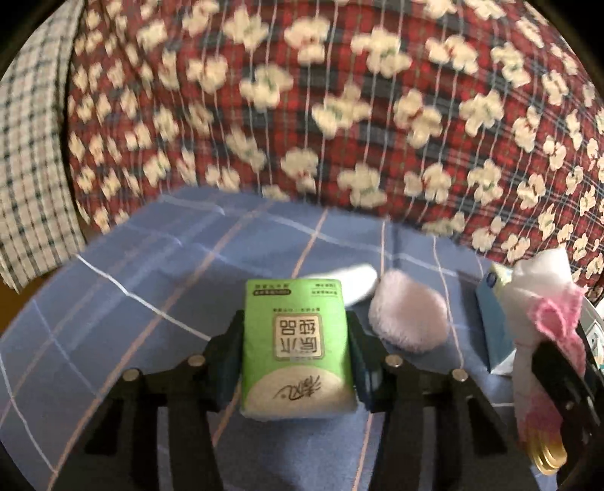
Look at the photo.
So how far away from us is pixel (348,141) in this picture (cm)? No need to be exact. ~28 centimeters
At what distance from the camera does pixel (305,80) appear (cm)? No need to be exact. ~24 centimeters
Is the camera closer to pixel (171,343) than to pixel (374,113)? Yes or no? yes
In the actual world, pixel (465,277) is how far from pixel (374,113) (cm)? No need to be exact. ~26 centimeters
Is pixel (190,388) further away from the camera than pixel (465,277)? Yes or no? no
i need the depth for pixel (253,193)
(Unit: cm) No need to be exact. ~38 centimeters
